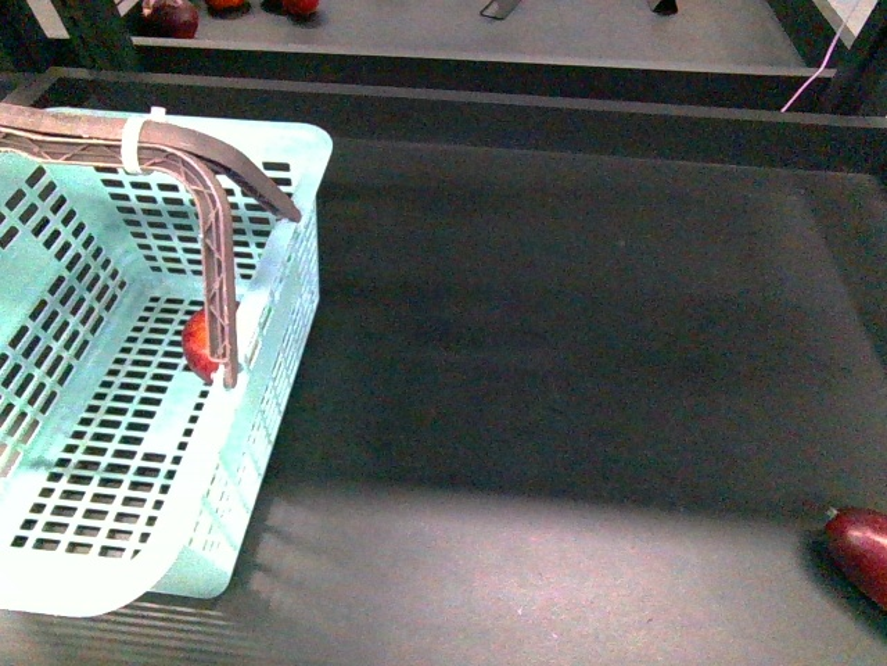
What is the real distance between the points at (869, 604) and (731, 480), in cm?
12.9
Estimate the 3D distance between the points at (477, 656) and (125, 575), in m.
0.26
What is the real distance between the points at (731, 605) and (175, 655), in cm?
45.9
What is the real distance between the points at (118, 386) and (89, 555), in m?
0.17
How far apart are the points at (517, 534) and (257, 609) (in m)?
0.22
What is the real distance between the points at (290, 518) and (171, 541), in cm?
21.4
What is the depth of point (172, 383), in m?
0.56
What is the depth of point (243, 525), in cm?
43.6
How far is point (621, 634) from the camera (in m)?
0.42
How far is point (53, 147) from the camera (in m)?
0.28
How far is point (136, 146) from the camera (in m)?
0.27
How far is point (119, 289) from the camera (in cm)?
60.1
